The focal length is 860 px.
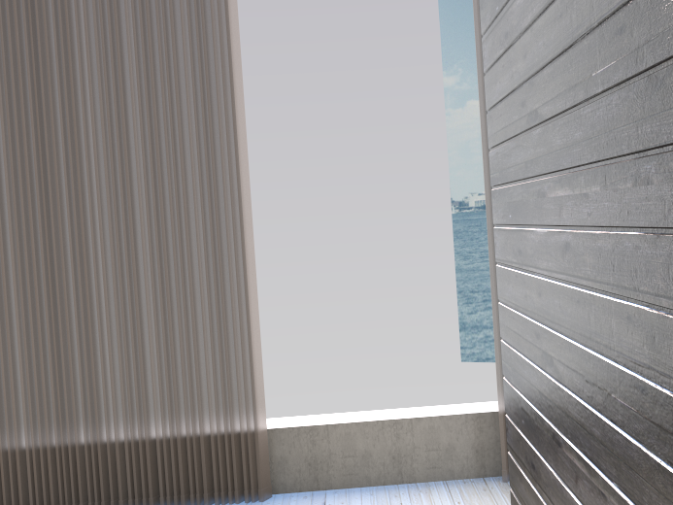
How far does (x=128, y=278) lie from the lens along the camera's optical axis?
3329 millimetres

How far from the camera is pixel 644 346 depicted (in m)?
1.44

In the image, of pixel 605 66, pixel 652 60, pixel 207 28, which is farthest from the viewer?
pixel 207 28

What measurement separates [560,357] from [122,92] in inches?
80.1

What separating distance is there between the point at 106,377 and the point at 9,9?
4.71 ft

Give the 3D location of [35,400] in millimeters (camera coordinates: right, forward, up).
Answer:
(-1147, 3370, -565)

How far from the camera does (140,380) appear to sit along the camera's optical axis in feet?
11.0

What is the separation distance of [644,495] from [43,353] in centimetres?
248

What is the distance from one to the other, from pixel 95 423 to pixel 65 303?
0.48 m

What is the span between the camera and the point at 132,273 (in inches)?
132

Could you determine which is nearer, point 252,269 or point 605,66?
point 605,66

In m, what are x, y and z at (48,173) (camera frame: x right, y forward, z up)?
(-1.09, 3.32, 0.30)

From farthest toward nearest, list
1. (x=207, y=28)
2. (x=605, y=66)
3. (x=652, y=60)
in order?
(x=207, y=28) → (x=605, y=66) → (x=652, y=60)

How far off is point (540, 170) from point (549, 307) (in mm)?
342

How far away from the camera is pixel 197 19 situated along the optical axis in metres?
3.29

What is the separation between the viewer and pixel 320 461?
3428 mm

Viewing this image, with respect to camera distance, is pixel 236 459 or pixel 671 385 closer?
pixel 671 385

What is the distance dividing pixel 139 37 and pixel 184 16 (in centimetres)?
19

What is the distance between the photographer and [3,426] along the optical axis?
337cm

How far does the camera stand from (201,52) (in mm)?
3303

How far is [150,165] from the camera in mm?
3335

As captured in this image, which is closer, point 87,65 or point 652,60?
point 652,60

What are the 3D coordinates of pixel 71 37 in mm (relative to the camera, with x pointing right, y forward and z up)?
(-1000, 3305, 813)
